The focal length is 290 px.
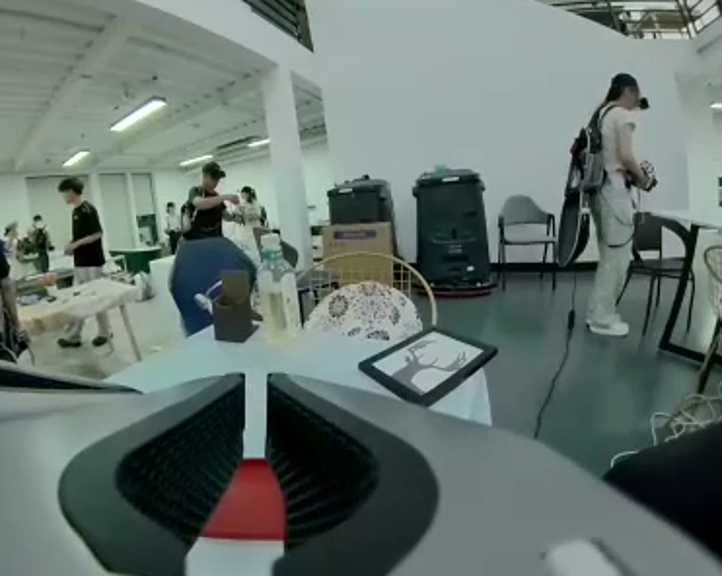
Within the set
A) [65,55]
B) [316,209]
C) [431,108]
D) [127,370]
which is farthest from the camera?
[316,209]

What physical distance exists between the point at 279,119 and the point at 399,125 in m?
1.282

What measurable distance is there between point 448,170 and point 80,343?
3974 millimetres

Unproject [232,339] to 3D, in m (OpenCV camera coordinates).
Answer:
(-0.290, 0.129, 0.646)

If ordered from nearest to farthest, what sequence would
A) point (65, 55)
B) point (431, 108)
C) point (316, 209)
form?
point (65, 55) → point (431, 108) → point (316, 209)

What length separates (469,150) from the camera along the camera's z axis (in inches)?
109.58

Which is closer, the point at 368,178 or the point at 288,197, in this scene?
the point at 288,197

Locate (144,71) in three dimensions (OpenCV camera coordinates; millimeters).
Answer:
(-2034, -2171, 1892)

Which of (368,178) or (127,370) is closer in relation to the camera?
(127,370)

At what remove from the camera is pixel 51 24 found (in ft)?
2.514

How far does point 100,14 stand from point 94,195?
146.82 inches

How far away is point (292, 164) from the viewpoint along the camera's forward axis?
2.515m

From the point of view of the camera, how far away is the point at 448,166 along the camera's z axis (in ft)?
9.460

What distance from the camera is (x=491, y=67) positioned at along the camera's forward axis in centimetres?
246.7

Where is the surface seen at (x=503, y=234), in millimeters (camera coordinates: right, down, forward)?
(1280, -434, 2659)

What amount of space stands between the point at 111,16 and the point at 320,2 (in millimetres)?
2609

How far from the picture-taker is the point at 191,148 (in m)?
4.278

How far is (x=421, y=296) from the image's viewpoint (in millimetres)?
2789

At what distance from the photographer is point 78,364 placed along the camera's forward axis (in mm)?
1839

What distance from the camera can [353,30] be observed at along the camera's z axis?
8.737ft

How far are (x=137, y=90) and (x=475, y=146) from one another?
12.427 ft

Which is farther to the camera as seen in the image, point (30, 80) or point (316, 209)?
point (316, 209)

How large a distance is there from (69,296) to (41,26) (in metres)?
2.135
